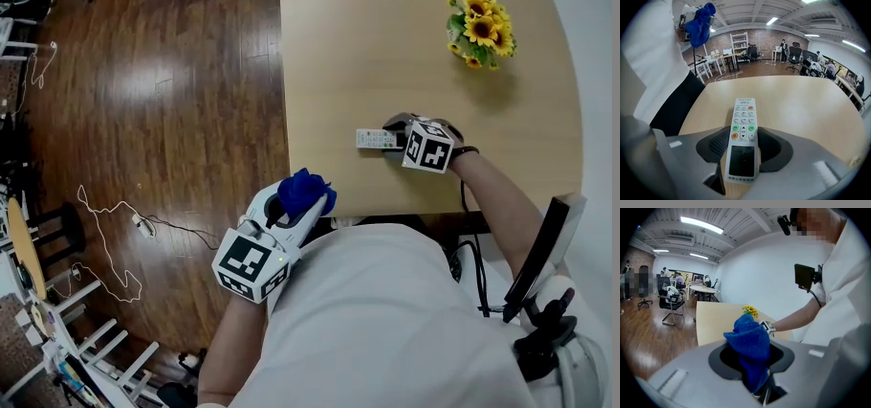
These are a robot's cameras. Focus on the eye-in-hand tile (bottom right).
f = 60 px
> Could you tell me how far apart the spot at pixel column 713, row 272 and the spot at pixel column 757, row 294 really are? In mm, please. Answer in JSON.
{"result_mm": 4613}
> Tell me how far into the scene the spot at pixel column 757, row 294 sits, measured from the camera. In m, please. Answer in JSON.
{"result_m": 1.20}
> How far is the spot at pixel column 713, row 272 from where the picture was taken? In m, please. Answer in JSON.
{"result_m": 3.88}
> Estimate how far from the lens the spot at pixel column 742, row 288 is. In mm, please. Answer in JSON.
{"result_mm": 1548}
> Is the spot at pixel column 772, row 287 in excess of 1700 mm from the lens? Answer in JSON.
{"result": false}
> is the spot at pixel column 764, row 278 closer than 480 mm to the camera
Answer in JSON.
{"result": false}
